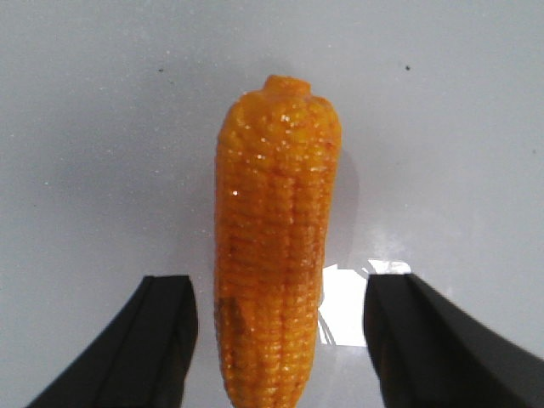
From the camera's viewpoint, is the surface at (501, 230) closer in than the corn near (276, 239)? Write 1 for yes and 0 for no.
0
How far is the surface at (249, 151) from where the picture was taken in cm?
13.9
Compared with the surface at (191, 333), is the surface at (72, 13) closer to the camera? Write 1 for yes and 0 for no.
0
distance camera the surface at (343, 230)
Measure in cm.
18.4
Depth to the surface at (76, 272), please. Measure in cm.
18.9
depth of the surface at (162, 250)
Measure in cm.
18.7
